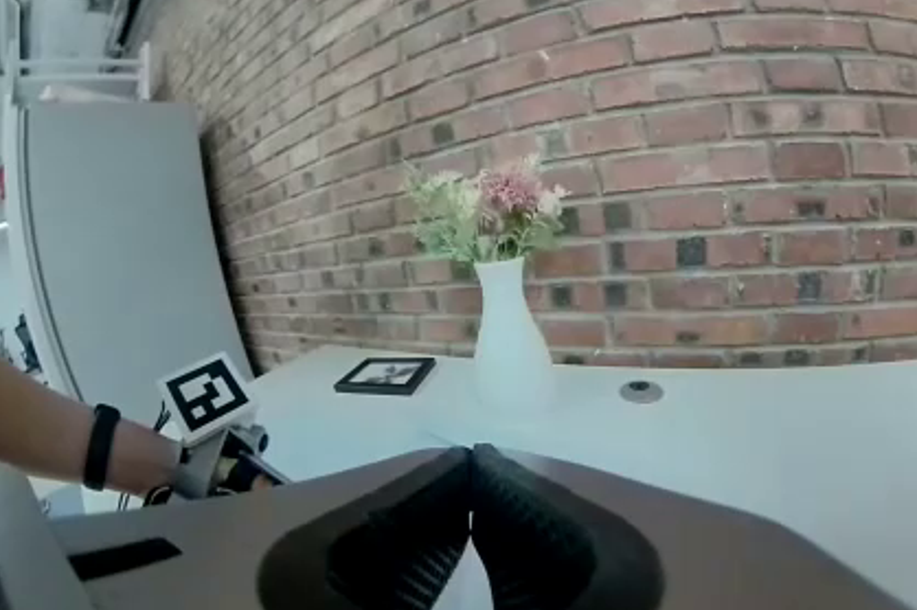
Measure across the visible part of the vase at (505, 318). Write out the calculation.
True size ≈ 18.9 cm
Endpoints: (497, 261), (519, 413)
Size in the image = √((519 − 497)² + (413 − 261)²) = 154 px
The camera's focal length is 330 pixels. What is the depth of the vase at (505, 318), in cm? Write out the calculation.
Distance = focal length × true size / size in the image = 330 × 18.9 / 154 = 40.5 cm
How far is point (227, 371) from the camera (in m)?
0.236
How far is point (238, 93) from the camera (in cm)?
78.0
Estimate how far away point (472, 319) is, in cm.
61.9
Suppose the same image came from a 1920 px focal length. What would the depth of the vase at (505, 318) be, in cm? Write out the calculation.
Distance = focal length × true size / size in the image = 1920 × 18.9 / 154 = 235.6 cm
